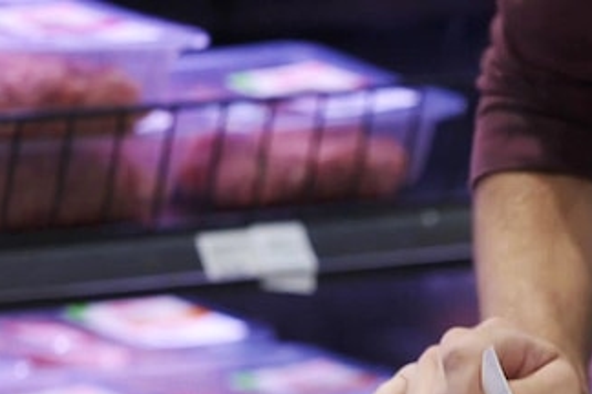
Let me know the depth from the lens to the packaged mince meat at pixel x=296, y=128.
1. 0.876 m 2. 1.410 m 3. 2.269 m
3
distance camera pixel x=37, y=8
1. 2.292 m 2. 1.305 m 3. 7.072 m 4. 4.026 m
1
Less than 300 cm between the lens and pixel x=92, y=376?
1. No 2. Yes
2
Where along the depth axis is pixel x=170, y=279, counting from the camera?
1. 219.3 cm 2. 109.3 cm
1
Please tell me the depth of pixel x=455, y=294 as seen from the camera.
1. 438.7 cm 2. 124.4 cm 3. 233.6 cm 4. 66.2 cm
3
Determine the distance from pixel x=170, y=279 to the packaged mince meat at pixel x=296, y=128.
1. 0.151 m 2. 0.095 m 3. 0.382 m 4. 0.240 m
1
